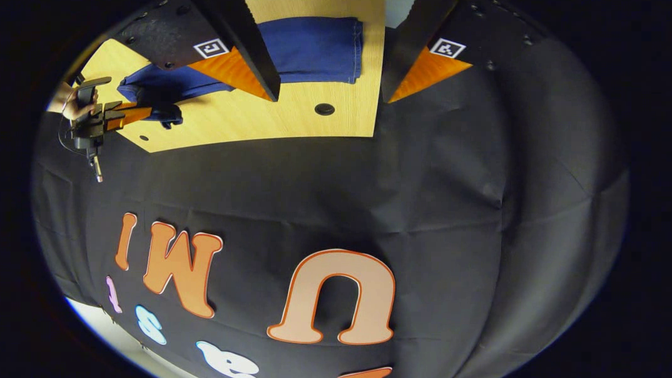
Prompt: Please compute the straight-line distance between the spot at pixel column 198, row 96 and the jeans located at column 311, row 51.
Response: From the spot at pixel column 198, row 96 to the jeans located at column 311, row 51 it is 372 mm.

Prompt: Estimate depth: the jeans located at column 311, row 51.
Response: Along the camera's viewing axis, the jeans located at column 311, row 51 are 319 mm out.

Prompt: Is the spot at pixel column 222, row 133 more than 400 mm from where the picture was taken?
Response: yes

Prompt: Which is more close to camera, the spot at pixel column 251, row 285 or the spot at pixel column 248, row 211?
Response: Out of the spot at pixel column 251, row 285 and the spot at pixel column 248, row 211, closest to the camera is the spot at pixel column 251, row 285.

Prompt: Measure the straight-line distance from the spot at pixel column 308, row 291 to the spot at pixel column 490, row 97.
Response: The actual distance between the spot at pixel column 308, row 291 and the spot at pixel column 490, row 97 is close to 777 mm.

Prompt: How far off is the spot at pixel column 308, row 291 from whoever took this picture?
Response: The range from the camera to the spot at pixel column 308, row 291 is 426 mm.

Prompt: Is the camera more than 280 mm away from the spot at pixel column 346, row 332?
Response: yes

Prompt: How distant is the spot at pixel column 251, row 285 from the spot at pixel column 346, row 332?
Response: Straight-line distance, the spot at pixel column 346, row 332 to the spot at pixel column 251, row 285: 287 mm.

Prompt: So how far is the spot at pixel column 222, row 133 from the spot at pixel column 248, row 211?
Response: The distance of the spot at pixel column 222, row 133 from the spot at pixel column 248, row 211 is about 362 mm.

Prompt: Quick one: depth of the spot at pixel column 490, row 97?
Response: Judging by eye, the spot at pixel column 490, row 97 is 391 mm from the camera.

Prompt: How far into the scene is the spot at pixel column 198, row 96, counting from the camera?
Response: The depth of the spot at pixel column 198, row 96 is 424 mm.

